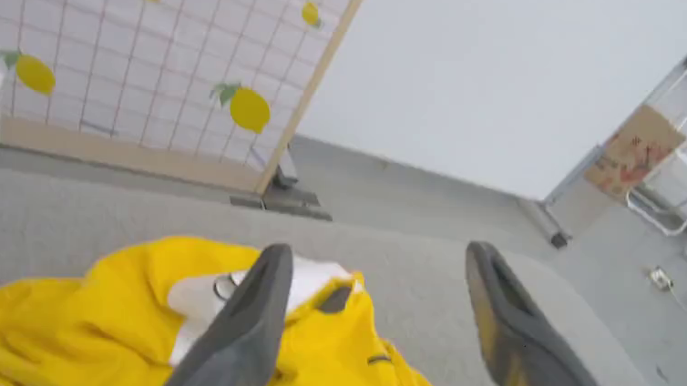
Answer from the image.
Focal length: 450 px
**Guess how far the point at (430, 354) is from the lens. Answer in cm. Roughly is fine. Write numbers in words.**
Thirty-six centimetres.

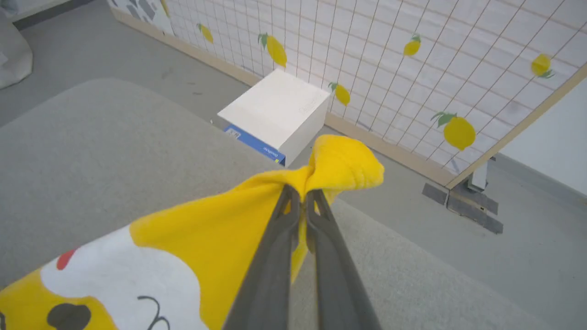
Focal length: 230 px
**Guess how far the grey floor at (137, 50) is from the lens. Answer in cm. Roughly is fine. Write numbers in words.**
One hundred seven centimetres.

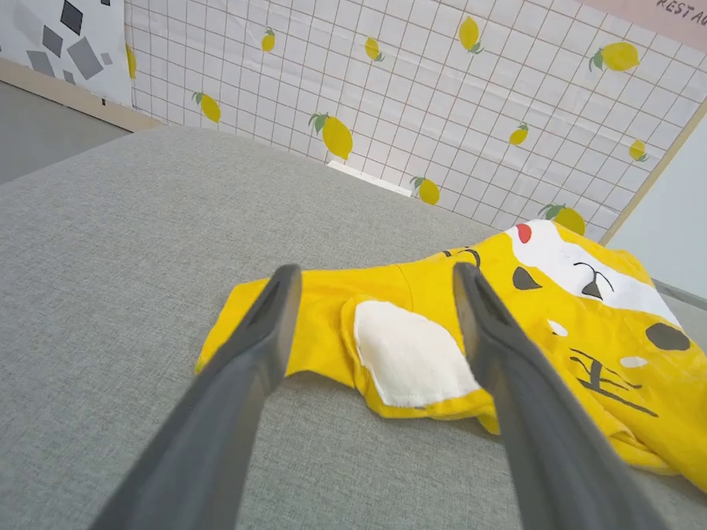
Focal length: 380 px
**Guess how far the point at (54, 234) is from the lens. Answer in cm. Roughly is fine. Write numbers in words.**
Twenty-five centimetres.

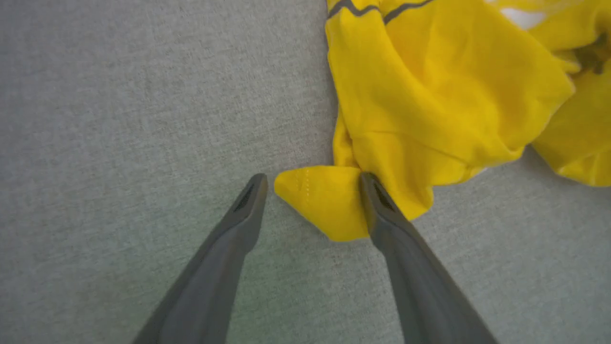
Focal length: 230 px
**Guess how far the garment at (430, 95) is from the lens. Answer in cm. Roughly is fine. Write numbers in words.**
Nine centimetres.

